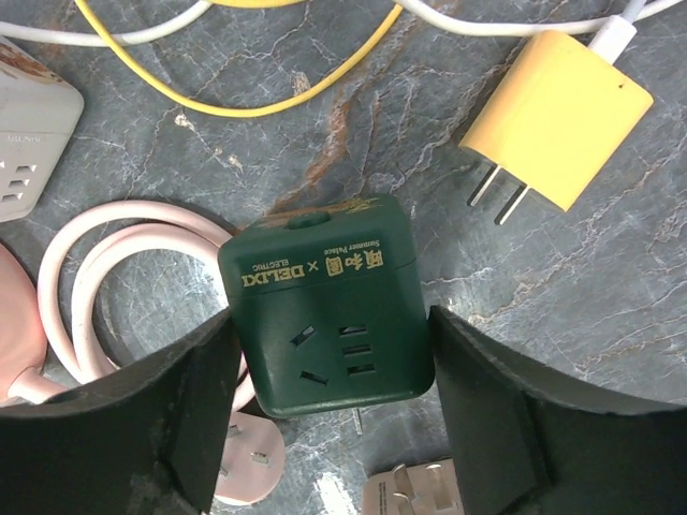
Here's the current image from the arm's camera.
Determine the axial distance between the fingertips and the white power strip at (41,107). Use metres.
approx. 0.048 m

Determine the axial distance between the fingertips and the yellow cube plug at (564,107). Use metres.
approx. 0.038 m

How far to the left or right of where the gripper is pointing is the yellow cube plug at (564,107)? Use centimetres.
right by 7.1 cm

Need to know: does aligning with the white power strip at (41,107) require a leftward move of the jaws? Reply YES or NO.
YES

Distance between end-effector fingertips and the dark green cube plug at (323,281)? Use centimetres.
approx. 3.6 cm

